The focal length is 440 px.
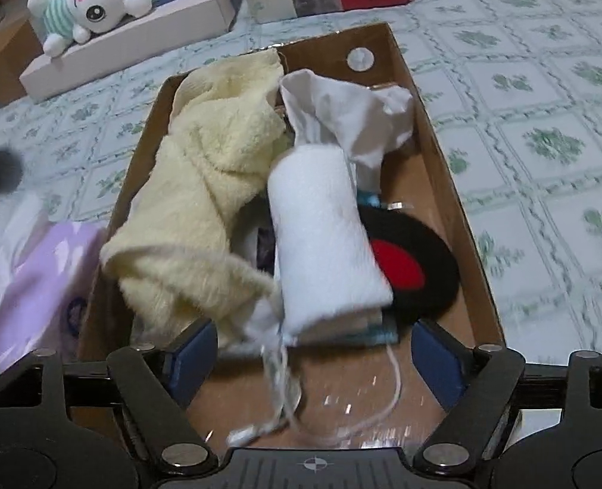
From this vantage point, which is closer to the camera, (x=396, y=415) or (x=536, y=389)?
(x=536, y=389)

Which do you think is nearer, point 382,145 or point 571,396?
point 571,396

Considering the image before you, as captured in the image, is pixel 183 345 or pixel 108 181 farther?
pixel 108 181

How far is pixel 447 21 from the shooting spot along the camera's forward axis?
44.7 cm

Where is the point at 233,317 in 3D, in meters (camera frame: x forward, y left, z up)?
(0.235, 0.036, -0.039)

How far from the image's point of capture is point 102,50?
1.836 feet

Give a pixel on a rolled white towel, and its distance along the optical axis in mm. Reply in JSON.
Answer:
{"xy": [322, 237], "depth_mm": 241}

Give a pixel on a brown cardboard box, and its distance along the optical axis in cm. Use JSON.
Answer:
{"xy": [441, 160], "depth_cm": 24.0}

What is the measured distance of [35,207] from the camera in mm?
285

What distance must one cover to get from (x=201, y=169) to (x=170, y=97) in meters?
0.17

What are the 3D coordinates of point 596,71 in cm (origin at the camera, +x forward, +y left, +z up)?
(35.3, -30.0, 17.2)

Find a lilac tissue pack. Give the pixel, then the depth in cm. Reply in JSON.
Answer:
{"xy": [30, 285], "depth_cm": 25.6}

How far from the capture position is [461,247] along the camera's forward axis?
230 mm

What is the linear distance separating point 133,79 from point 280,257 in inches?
17.20

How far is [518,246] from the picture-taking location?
0.27 meters

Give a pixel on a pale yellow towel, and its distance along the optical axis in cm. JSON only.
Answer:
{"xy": [203, 190], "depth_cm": 24.5}

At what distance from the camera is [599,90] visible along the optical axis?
1.107ft

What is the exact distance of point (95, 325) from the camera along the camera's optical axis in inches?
9.24

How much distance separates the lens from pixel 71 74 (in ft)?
1.90

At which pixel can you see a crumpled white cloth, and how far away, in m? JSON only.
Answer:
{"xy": [346, 112], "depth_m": 0.275}

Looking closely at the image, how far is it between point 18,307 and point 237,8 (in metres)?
0.54

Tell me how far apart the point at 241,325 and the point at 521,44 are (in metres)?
0.41
